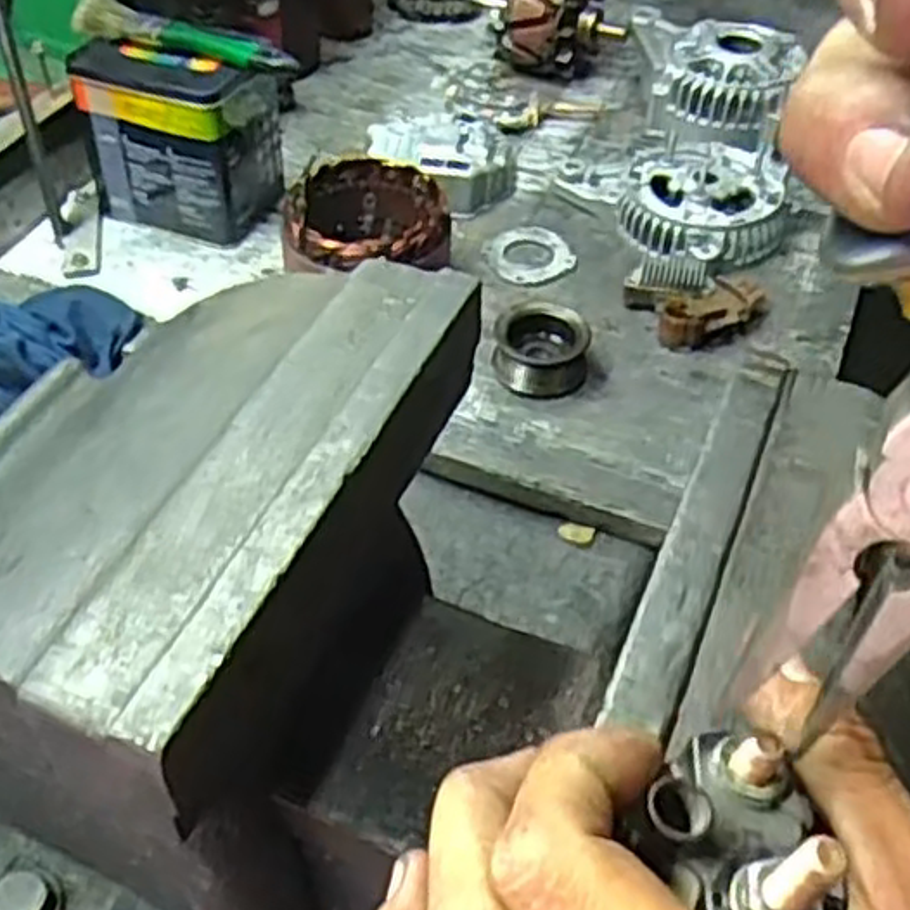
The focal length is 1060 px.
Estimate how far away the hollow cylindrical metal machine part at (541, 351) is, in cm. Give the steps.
Edges: (492, 352), (589, 352)
Actual size ≈ 6.2 cm
Size in pixels = 589 - 492 = 97 px
Depth = focal length · actual size / size in pixels = 1060 · 6.2 / 97 = 67.8 cm
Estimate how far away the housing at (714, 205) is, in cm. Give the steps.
Edges: (617, 205), (790, 205)
Actual size ≈ 12.8 cm
Size in pixels = 790 - 617 = 173 px
Depth = focal length · actual size / size in pixels = 1060 · 12.8 / 173 = 78.4 cm
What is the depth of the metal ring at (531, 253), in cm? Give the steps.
Edges: (485, 256), (576, 256)
Actual size ≈ 6.6 cm
Size in pixels = 576 - 485 = 91 px
Depth = focal length · actual size / size in pixels = 1060 · 6.6 / 91 = 76.9 cm
